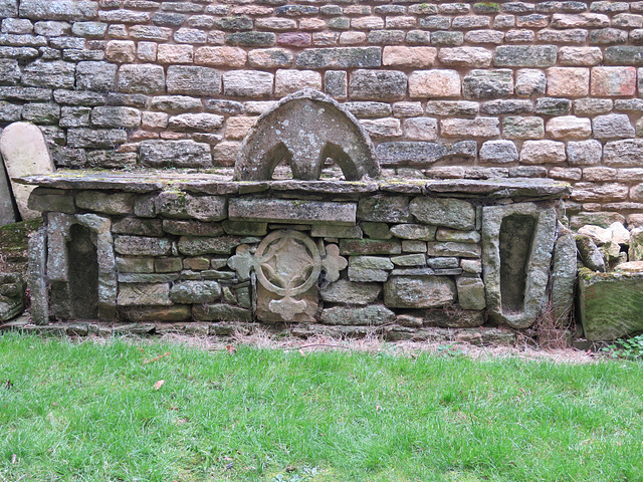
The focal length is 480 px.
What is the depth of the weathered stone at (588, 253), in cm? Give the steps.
Endpoints: (581, 234), (599, 272)
Actual size ≈ 27.6 cm
Apparent size = √((599 - 581)² + (272 - 234)²) = 42 px
Distance from the camera = focal length · actual size / apparent size = 480 · 27.6 / 42 = 315.4 cm
